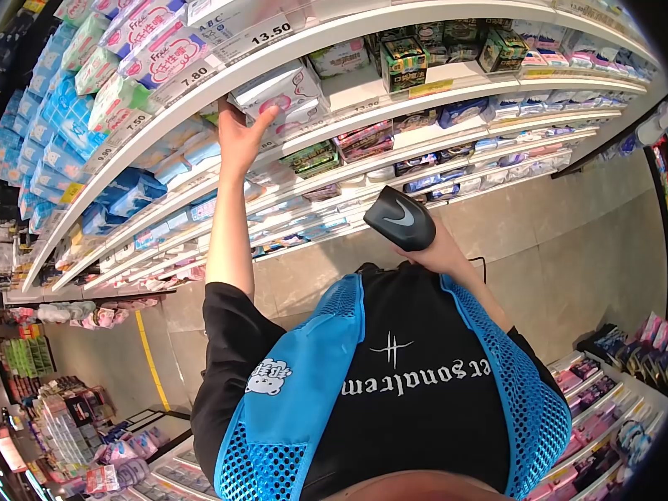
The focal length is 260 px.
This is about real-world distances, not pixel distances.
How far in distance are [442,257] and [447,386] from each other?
20.6 cm

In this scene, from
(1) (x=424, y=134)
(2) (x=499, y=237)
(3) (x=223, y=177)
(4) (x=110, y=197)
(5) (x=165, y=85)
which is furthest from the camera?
(2) (x=499, y=237)

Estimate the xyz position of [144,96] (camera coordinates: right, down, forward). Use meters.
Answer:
(-0.229, -0.193, 0.212)

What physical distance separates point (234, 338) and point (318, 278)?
1.33 meters

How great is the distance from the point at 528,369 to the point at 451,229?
1.42m

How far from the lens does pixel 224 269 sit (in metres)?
0.37

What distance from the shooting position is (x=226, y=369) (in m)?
0.26

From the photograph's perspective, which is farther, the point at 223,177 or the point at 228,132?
the point at 223,177

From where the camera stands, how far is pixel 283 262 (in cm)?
167.1

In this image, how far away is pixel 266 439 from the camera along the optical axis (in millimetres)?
168

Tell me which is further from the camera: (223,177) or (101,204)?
(101,204)

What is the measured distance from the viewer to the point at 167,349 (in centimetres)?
210.2

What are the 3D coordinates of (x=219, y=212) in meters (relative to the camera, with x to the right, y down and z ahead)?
(-0.174, -0.059, 0.366)

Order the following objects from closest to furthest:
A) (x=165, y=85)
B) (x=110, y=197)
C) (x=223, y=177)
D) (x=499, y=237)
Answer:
1. (x=165, y=85)
2. (x=223, y=177)
3. (x=110, y=197)
4. (x=499, y=237)

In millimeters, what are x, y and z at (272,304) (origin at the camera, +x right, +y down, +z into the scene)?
(-406, 366, 1668)

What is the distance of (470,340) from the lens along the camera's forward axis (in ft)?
0.79

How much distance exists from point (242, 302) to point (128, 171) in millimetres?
358

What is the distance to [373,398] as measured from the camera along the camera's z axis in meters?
0.20

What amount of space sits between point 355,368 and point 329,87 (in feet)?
1.59

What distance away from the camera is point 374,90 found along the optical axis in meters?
0.42

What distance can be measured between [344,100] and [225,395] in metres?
0.50

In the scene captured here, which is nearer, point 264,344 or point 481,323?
point 481,323

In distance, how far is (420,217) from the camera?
33.6cm
